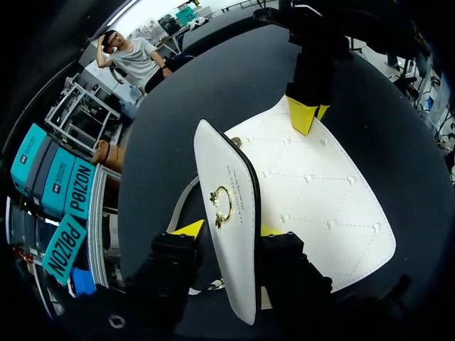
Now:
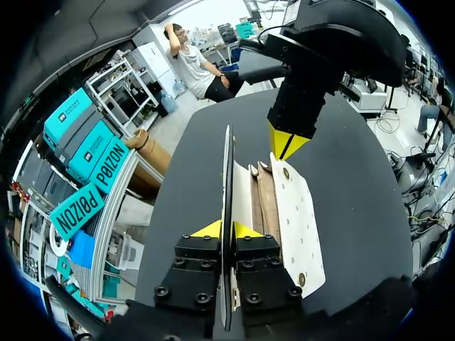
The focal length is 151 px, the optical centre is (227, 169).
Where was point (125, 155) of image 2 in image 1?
[92, 173]
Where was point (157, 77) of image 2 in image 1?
[112, 90]
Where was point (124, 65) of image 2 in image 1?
[76, 90]
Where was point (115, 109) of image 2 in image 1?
[80, 135]
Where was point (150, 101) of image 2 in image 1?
[111, 115]
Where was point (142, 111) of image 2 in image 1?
[107, 127]
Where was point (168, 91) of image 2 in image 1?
[126, 99]
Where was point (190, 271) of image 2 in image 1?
on the gripper
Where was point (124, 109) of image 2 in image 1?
[88, 132]
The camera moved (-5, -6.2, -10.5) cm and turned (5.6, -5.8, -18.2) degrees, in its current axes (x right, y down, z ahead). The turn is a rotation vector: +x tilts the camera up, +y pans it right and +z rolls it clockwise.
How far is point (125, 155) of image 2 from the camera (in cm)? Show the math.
Match in image 1: (92, 173)
Lens distortion: too large to triangulate
Depth ≈ 81.8 cm
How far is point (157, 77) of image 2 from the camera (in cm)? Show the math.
Match in image 1: (112, 90)
Lens distortion: too large to triangulate
Depth ≈ 301.2 cm
